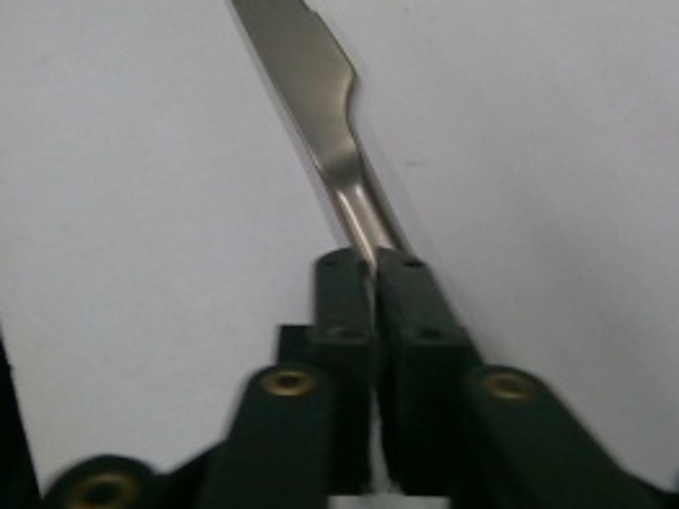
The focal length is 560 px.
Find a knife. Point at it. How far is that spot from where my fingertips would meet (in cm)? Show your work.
Where the fingertips would meet: pixel (353, 283), depth ≈ 11.2 cm
Knife: pixel (303, 60), depth ≈ 15.2 cm
Forward = object depth - fingertip depth = 15.2 - 11.2 = 4.0 cm
Right of the fingertips ≈ -1.0 cm
Down from the fingertips ≈ -5.8 cm
Straight-line distance = √(forward² + right² + down²) = √(4.0² + (-1.0)² + (-5.8)²) = 7.1 cm
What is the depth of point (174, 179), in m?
0.144
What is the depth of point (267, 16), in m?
0.160
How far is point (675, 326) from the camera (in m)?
0.115
